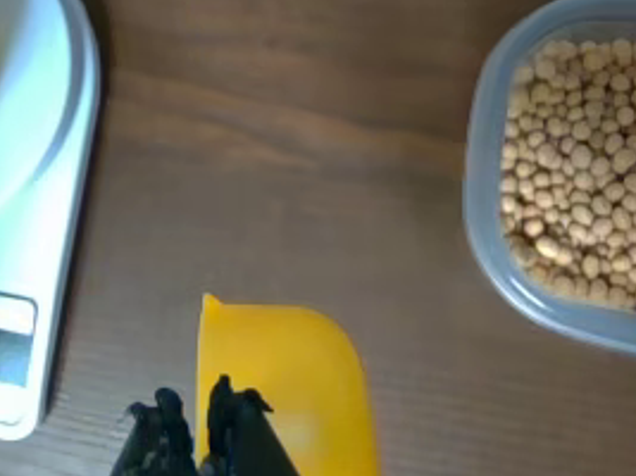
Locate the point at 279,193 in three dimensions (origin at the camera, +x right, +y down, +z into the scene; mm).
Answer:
(-18, -19, 340)

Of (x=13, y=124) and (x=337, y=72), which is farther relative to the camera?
(x=337, y=72)

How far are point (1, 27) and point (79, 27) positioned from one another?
3.3 cm

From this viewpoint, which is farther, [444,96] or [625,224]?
[444,96]

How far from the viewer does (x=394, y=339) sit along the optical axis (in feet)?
1.10

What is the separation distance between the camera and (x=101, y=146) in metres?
0.34

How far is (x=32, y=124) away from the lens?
303 millimetres

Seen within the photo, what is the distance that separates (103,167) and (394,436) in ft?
0.56

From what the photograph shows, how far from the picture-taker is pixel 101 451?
330mm

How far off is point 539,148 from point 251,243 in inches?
4.81

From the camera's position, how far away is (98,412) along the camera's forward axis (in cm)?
33.1

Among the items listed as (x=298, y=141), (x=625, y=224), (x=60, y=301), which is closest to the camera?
(x=625, y=224)

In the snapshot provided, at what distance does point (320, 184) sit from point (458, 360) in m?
0.09

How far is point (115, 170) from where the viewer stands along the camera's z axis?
0.34 m

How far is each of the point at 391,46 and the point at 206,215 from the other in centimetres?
11.0

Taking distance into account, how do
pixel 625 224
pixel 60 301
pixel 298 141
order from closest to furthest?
pixel 625 224
pixel 60 301
pixel 298 141

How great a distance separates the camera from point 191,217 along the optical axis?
0.34m

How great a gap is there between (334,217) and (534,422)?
0.11 meters

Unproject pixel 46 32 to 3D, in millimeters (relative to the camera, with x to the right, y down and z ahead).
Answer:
(-113, -86, 304)

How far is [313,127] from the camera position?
342mm

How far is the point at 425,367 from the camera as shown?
335 millimetres

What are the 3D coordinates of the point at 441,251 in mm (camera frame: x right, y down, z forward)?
(50, 5, 339)
